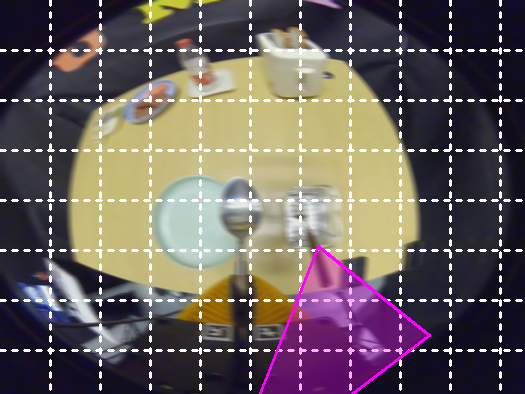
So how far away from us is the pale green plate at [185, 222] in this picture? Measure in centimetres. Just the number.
33.5
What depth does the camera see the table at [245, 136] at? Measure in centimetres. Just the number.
37.1
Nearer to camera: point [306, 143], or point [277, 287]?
point [277, 287]
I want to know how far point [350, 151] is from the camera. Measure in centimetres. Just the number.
35.4
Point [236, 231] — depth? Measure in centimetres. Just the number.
13.8
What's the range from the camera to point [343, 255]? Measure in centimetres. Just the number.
30.8
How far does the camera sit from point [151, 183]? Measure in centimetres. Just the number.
35.9
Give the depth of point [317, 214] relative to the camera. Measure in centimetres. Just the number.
32.6
